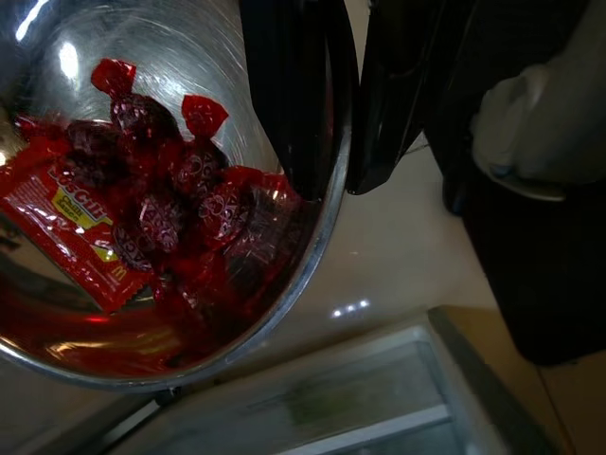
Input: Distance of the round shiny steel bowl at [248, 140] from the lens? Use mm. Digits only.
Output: 138
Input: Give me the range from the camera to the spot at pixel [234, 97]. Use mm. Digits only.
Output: 136
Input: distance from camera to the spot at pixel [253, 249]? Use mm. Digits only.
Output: 137
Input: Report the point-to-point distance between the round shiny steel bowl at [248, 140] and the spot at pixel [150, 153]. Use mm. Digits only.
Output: 37
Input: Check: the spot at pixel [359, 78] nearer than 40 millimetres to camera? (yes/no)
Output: no
